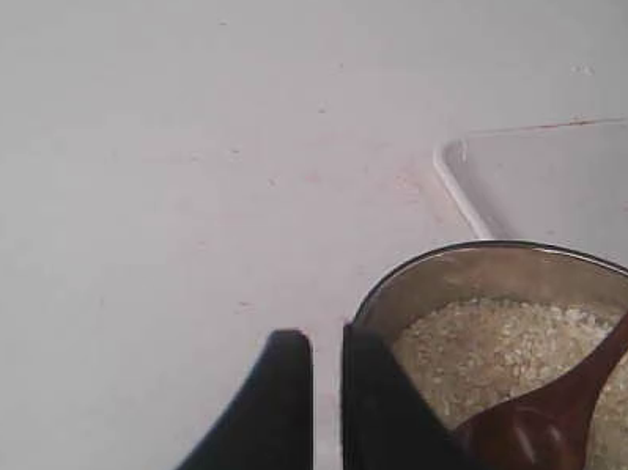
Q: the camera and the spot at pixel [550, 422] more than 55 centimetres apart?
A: No.
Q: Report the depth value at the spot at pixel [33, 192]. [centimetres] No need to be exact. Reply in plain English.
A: The camera is separated from the spot at pixel [33, 192] by 47 centimetres.
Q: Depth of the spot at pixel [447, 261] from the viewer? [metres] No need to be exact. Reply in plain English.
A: Relative to the camera, the spot at pixel [447, 261] sits at a depth of 0.36 metres.
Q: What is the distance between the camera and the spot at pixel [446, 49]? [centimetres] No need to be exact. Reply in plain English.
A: The distance between the lens and the spot at pixel [446, 49] is 64 centimetres.
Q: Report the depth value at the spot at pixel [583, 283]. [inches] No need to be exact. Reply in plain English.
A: In this image, the depth of the spot at pixel [583, 283] is roughly 14 inches.
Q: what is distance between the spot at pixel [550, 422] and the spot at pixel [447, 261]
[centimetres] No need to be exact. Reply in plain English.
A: The spot at pixel [447, 261] lies at a distance from the spot at pixel [550, 422] of about 8 centimetres.
